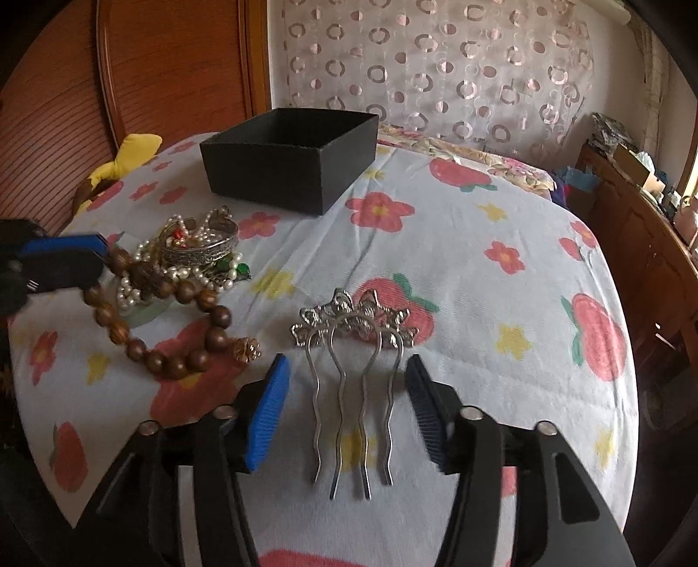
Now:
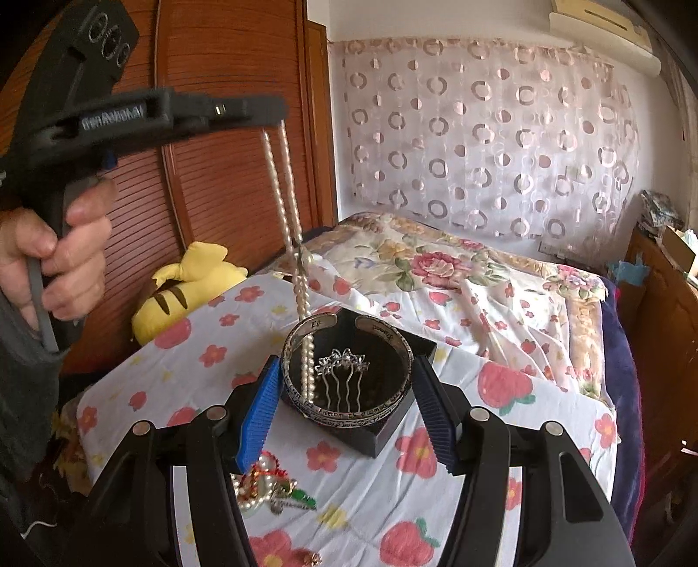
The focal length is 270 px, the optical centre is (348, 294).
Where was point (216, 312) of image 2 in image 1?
[149, 166]
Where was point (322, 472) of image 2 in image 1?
[257, 238]
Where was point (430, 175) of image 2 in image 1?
[368, 81]
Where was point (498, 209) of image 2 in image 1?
[439, 112]
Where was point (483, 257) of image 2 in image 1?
[424, 144]
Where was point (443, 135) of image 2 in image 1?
[383, 44]
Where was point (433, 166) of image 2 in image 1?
[372, 72]
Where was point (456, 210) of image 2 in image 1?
[395, 113]
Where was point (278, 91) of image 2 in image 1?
[215, 4]
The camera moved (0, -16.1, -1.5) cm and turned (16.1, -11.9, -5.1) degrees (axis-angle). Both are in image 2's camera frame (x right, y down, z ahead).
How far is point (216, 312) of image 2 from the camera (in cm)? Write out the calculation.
Same point in image 1: (149, 166)
Lens distortion: too large to triangulate
Depth by eye ≈ 43.4 cm
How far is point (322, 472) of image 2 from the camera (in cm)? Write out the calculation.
Same point in image 1: (257, 238)
Lens distortion: too large to triangulate
Depth by eye ≈ 21.6 cm
